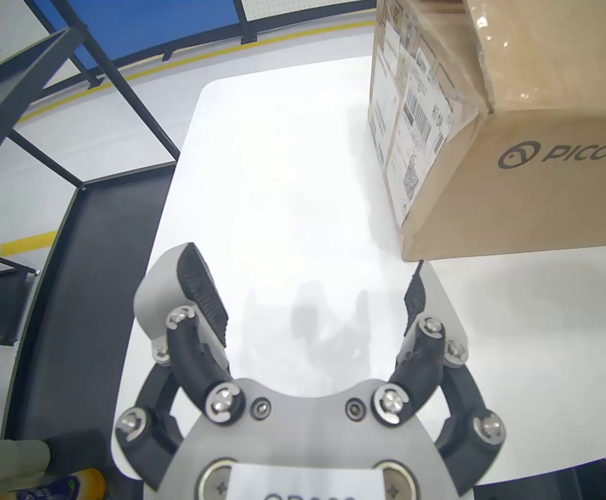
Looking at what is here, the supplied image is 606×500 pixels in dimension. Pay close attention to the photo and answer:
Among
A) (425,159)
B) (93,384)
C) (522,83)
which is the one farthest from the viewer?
(93,384)

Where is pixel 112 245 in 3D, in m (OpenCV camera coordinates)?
(-0.500, -0.013, 0.554)

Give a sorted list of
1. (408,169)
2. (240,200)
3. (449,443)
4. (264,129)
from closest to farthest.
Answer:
(449,443) < (408,169) < (240,200) < (264,129)

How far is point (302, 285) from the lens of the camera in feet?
0.777

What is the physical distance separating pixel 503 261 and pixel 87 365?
0.712 meters

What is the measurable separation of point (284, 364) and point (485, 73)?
0.782ft

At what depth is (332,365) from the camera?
20.2cm

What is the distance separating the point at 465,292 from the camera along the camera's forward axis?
0.697ft

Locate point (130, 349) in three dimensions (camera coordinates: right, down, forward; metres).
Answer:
(-0.189, 0.105, 0.230)

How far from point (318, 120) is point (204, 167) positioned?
186mm

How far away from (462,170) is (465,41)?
0.075 m

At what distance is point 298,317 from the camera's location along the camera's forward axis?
22.3 centimetres

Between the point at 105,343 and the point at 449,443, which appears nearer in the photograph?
the point at 449,443

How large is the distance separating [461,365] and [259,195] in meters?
0.271

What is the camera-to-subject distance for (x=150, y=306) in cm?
8.1

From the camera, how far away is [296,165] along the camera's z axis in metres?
0.309

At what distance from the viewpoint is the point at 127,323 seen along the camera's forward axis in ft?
1.489

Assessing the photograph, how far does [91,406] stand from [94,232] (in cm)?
42.7

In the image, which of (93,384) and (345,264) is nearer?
(345,264)

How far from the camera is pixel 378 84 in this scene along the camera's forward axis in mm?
249

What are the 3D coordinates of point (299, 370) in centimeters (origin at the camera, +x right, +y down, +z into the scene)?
(-0.8, 11.0, 20.4)

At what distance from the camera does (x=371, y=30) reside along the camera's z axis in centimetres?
161.8

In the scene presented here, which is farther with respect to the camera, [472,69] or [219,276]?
[219,276]
